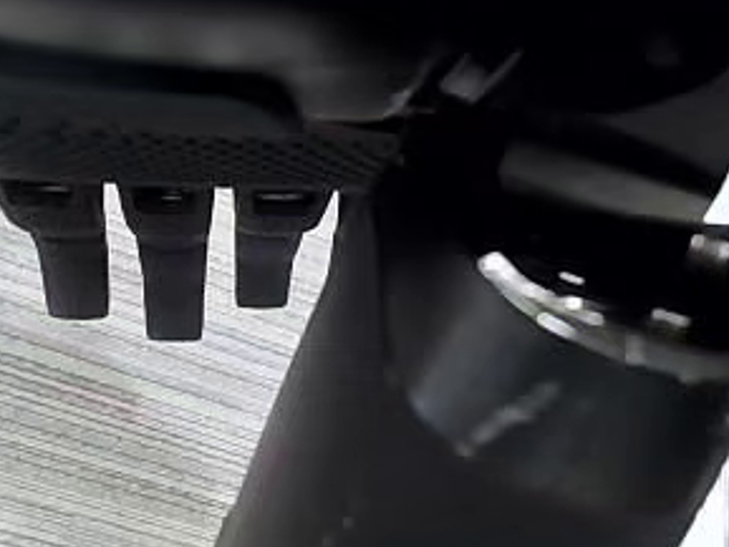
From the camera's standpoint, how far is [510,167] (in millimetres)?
63

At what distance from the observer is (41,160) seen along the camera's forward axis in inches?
3.02

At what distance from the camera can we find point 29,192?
0.334ft

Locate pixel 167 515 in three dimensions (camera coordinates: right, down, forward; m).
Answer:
(-0.152, 0.189, 0.570)

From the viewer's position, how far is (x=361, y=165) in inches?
2.80

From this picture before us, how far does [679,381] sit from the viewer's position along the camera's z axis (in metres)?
0.059

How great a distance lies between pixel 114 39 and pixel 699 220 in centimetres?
5.0

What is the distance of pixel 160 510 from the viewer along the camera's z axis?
56.9 cm

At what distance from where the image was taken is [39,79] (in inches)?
2.27

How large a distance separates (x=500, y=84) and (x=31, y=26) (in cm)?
3.5

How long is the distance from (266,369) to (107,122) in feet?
1.942

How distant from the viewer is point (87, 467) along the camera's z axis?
21.91 inches

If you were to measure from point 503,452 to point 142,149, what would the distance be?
0.143ft

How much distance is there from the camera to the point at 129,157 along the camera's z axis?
0.076 meters

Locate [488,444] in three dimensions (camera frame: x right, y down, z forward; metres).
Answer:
(0.009, 0.013, 0.059)

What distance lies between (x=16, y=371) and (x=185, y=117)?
562mm

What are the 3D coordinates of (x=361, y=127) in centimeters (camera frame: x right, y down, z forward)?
(0.0, -1.2, 6.6)
